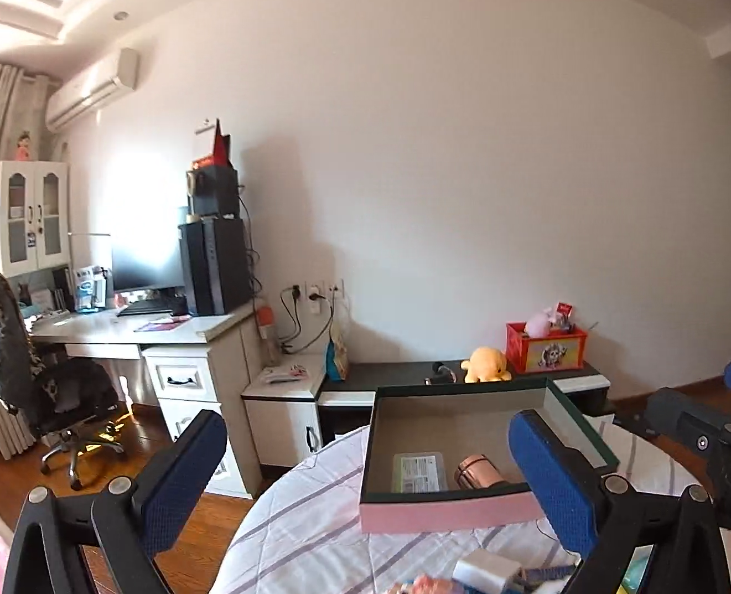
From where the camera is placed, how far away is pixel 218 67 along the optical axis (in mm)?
1370

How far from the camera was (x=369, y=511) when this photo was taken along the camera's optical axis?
0.925 ft

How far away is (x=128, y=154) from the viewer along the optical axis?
1.486 meters

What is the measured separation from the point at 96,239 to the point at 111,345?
101.8 cm

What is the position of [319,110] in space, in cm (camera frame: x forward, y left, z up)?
(138.4, 20.8, 85.1)

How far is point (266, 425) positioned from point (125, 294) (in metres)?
1.149

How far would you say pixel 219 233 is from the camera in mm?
1200

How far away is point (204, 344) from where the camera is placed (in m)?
1.043

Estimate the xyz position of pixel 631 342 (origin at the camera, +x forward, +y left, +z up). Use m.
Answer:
(1.432, -1.450, -0.227)

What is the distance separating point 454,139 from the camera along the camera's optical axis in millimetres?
1360

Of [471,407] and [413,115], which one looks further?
[413,115]

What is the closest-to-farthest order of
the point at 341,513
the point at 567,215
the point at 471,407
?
the point at 341,513 → the point at 471,407 → the point at 567,215

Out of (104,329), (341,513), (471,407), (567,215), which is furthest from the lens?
(567,215)

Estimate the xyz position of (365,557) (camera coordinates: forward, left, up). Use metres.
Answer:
(0.255, 0.000, -0.247)

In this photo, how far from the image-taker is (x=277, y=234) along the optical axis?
1.490 metres

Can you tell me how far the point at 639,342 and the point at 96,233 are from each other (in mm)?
3132

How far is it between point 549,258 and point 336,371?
108.5cm

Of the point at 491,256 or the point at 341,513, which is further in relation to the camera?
the point at 491,256

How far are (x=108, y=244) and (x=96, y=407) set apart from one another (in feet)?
3.131

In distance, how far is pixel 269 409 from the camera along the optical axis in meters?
1.212

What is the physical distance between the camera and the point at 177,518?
0.066 m

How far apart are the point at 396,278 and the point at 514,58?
126.9 cm
